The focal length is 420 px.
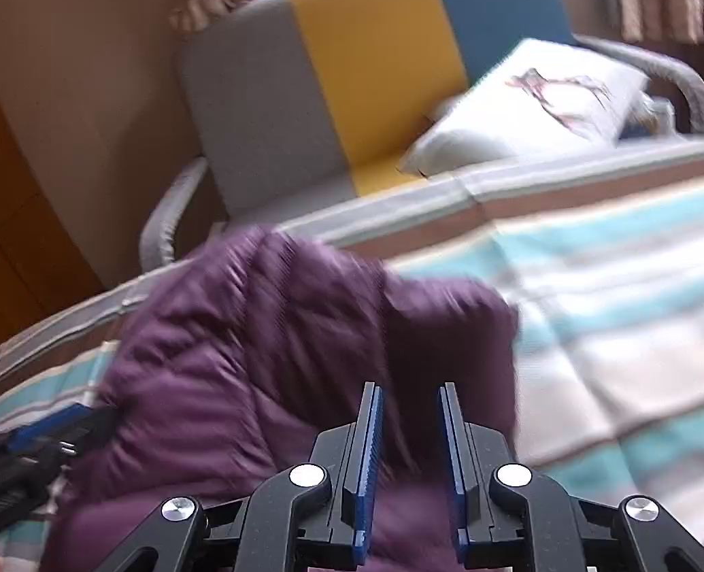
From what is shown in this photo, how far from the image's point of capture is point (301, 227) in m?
0.48

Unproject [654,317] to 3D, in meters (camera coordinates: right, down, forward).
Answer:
(0.206, 0.022, 0.229)

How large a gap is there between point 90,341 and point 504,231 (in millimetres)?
501

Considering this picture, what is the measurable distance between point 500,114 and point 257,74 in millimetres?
690

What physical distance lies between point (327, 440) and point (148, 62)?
1.59 meters

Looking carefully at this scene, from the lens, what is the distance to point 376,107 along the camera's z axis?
3.499ft

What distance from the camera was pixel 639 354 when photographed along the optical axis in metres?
0.21

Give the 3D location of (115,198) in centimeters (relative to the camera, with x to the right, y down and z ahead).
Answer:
(-100.7, -36.1, 151.7)

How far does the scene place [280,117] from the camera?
3.517 feet

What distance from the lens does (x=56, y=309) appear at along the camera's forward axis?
1393 millimetres

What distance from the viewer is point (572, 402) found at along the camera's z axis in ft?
0.69

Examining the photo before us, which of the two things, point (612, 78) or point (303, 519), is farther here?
point (612, 78)

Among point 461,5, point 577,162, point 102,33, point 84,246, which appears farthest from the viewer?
point 84,246

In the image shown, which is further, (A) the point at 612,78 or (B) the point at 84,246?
(B) the point at 84,246

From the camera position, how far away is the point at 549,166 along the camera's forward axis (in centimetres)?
41.6

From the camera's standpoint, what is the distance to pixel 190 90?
3.405 feet

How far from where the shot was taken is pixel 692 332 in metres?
0.21

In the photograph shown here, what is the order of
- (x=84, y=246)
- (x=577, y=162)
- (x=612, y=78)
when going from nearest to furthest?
(x=577, y=162) → (x=612, y=78) → (x=84, y=246)

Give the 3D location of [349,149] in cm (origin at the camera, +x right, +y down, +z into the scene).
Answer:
(-1.4, -37.8, 111.3)

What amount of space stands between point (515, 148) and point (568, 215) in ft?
1.14

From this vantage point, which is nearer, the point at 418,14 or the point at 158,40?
the point at 418,14

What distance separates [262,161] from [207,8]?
1.832 ft

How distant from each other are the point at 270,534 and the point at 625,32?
167.1 centimetres
